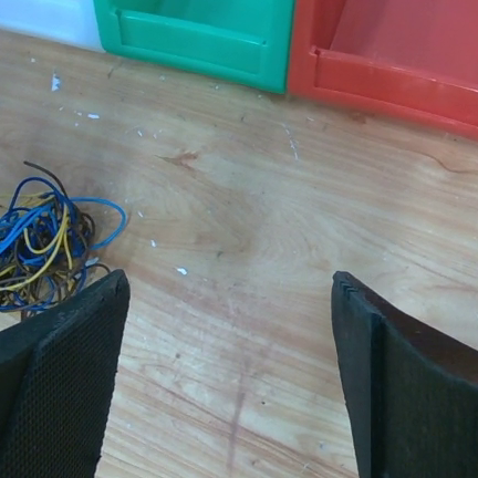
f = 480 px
Query: If this photo were printed across a two-page spread, which page would the red bin located at (x=432, y=34) be on, right or left?
Result: right
Query: Moving sideways, through which edge could the red bin located at (x=432, y=34) leave the frame only after the longer trip: left or right?
Result: left
